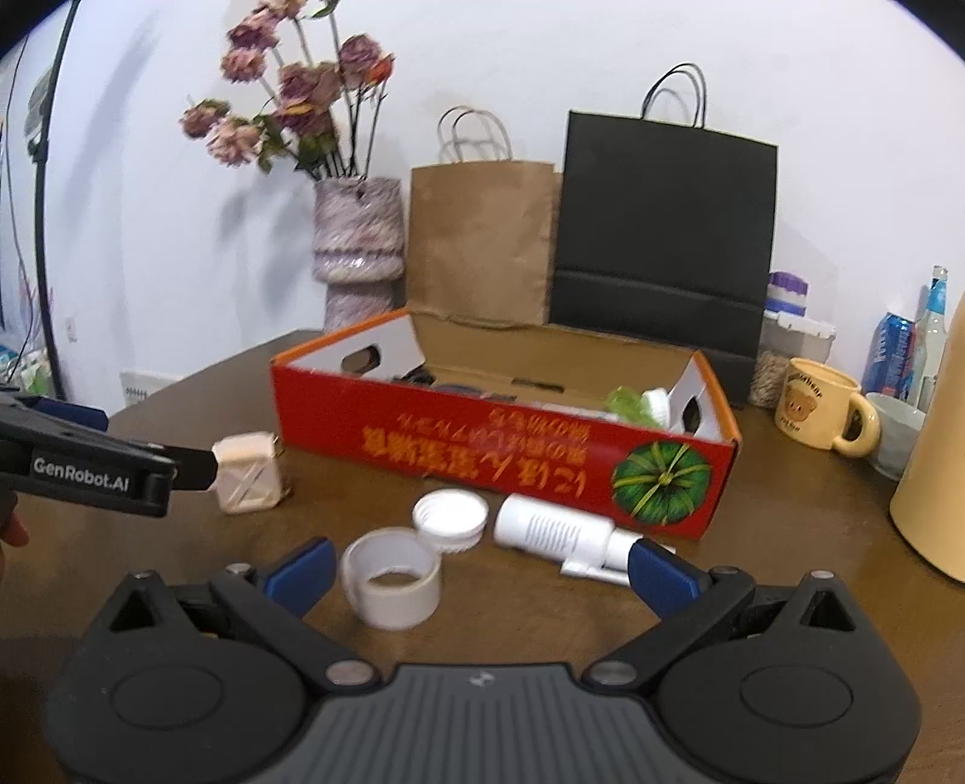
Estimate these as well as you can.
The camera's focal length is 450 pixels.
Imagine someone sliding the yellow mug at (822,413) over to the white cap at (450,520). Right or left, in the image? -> left
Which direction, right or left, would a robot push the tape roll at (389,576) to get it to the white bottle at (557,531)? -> right
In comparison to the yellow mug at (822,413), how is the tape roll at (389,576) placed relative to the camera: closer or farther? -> closer
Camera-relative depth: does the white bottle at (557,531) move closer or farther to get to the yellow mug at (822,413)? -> farther
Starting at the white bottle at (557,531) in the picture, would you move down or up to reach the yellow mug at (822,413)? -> up
